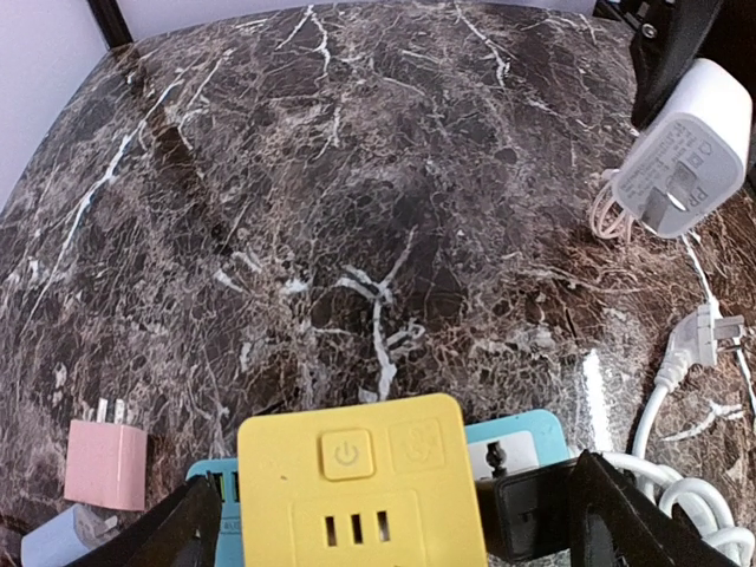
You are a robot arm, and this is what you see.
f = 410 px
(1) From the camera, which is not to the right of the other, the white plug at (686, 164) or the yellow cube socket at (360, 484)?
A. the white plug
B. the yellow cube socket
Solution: B
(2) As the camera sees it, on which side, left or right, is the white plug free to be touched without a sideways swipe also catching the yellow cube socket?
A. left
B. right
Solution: B
